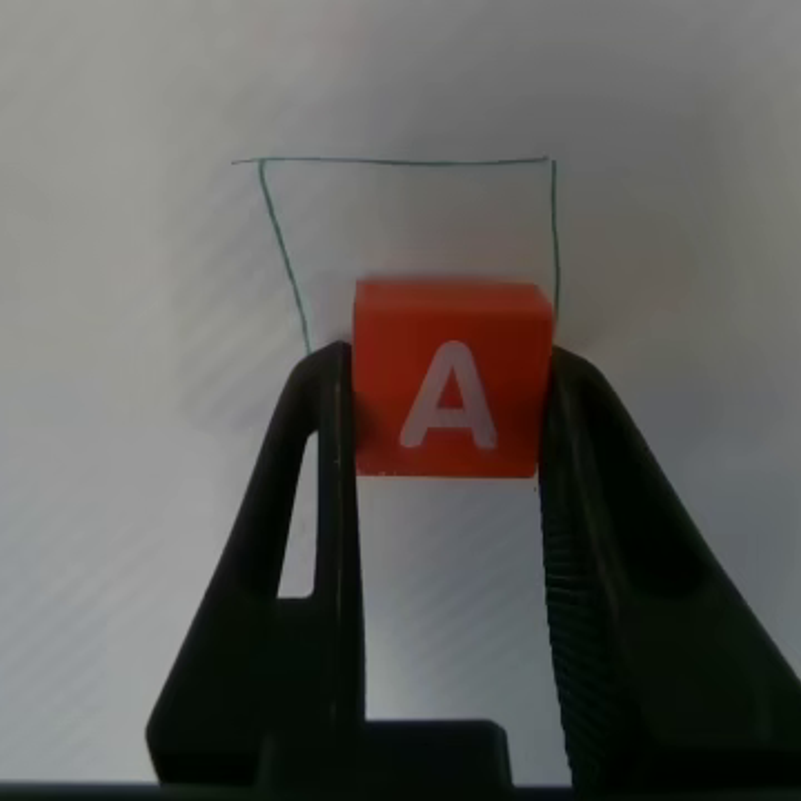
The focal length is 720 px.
**the depth at the block at 448,334, in inches?**
About 4 in

**how wide the block at 448,334 is, in inches?**
About 1 in

